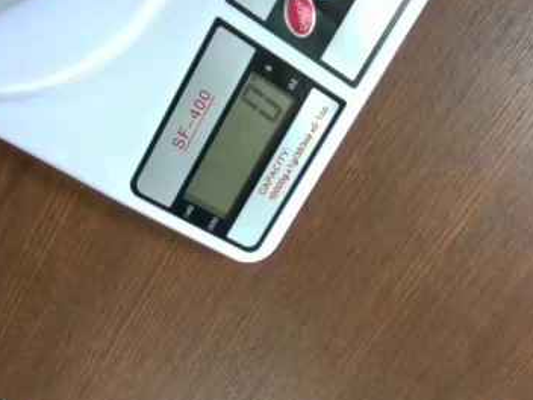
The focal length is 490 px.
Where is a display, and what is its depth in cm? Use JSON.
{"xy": [261, 108], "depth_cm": 17.9}
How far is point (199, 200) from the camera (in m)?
0.187
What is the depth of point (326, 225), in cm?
21.2
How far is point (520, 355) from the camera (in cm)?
23.6
